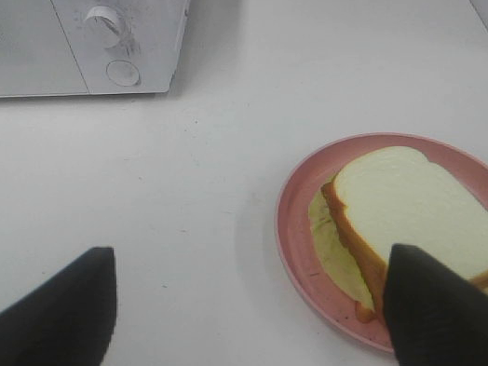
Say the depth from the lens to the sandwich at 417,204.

About 36.1 cm.

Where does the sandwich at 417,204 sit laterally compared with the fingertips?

13.4 cm to the right.

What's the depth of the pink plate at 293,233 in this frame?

About 39.8 cm.

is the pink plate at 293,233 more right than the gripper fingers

Yes.

